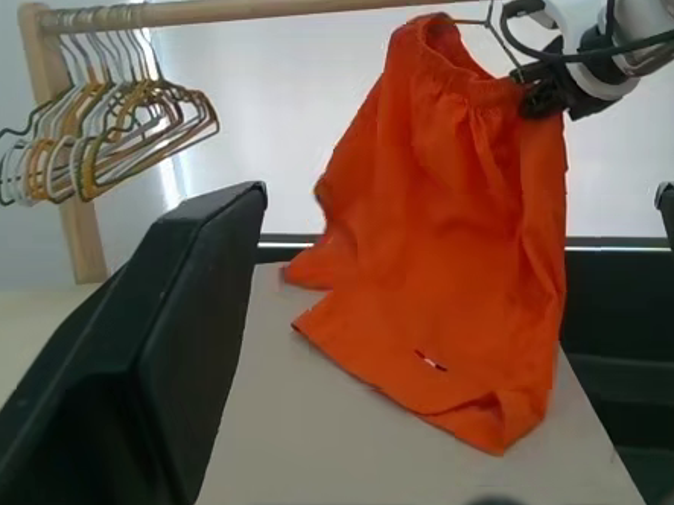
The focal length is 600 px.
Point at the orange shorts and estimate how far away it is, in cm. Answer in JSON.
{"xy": [438, 260], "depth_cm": 58.5}
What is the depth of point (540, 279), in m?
0.519
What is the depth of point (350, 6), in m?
0.690
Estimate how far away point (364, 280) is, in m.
0.597
